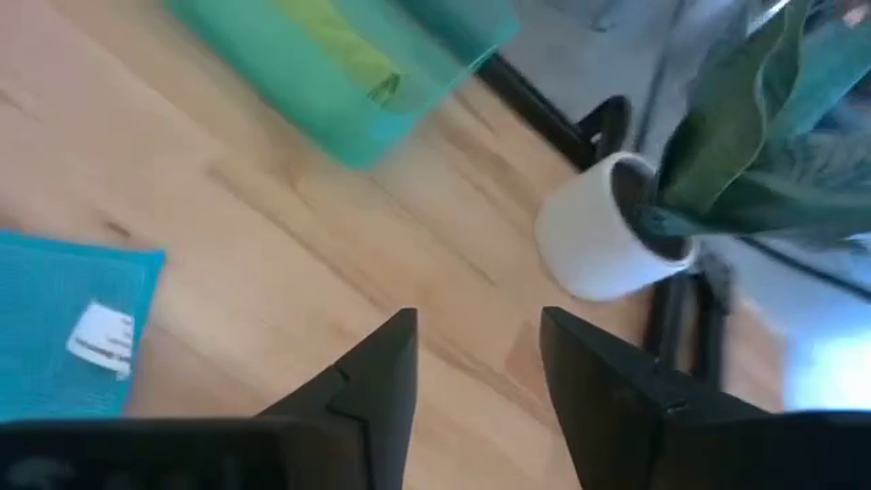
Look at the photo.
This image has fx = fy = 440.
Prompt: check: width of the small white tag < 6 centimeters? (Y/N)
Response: Y

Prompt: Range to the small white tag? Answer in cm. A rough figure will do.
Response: 19 centimeters

